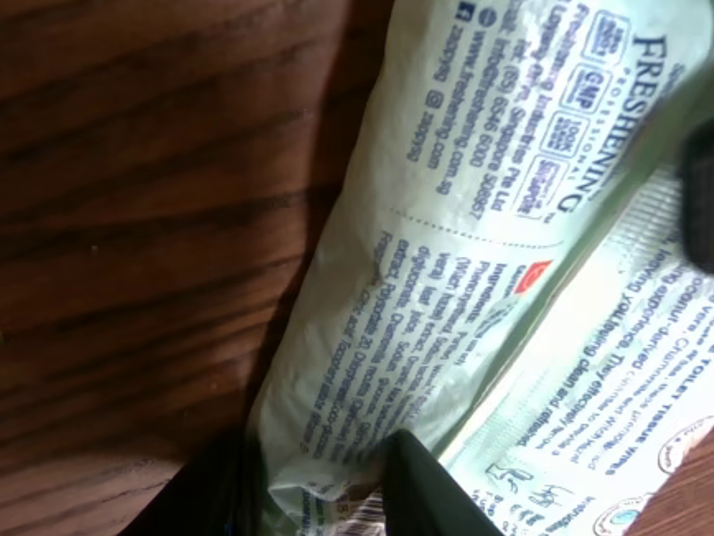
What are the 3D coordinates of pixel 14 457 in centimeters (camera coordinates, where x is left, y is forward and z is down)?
(5.6, 8.2, 3.1)

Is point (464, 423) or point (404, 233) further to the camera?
point (464, 423)

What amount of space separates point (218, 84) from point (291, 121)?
0.01 m

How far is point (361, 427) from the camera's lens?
0.09 meters

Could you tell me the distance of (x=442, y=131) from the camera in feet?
0.24

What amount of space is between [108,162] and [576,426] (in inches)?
3.67

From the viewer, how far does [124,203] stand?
0.241ft

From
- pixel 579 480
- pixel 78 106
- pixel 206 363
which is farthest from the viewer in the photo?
pixel 579 480

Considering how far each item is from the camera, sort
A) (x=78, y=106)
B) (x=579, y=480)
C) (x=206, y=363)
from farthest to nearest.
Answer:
1. (x=579, y=480)
2. (x=206, y=363)
3. (x=78, y=106)

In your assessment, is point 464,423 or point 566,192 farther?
point 464,423

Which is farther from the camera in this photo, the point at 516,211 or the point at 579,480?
the point at 579,480

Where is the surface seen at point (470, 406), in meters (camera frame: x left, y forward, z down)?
(-0.020, 0.098, 0.025)

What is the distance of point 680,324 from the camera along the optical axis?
0.315ft

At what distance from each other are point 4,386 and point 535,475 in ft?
0.32

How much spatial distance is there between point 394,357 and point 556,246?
30mm

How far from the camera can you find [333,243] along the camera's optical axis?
0.274 ft

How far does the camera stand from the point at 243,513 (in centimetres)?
9.5

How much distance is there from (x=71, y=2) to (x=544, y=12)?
0.188ft

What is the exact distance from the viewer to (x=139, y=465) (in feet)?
0.30

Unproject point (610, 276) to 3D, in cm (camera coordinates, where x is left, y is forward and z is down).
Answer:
(-4.1, 9.1, 0.1)

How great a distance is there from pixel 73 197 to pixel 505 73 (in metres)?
0.06

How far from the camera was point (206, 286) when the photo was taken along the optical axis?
0.08 metres

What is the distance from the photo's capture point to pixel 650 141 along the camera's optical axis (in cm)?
8.0
